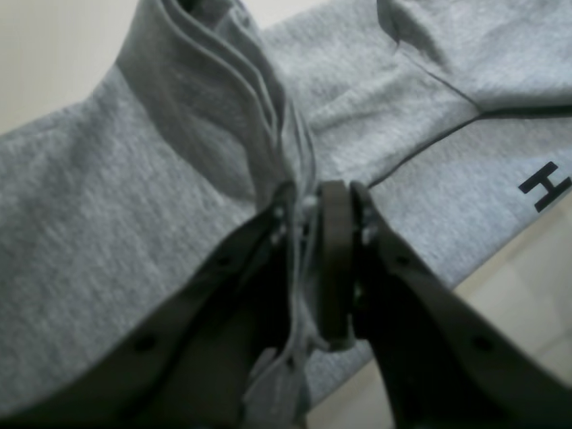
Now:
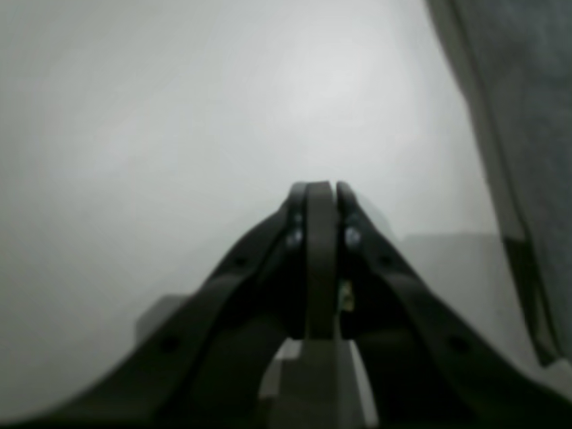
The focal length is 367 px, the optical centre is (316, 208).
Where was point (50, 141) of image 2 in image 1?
out of view
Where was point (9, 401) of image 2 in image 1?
out of view
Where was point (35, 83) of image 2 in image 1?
out of view
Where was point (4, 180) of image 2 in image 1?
out of view
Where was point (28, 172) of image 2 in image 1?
out of view
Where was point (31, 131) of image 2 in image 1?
out of view
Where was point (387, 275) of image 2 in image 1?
on the gripper
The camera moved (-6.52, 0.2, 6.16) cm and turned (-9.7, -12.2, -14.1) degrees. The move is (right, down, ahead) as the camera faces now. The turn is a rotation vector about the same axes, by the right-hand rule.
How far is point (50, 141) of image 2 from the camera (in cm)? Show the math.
Same point in image 1: out of view, so can't triangulate
Estimated depth ≈ 11.9 cm
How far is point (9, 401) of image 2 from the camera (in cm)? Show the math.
Same point in image 1: out of view, so can't triangulate
Estimated depth ≈ 12.3 cm
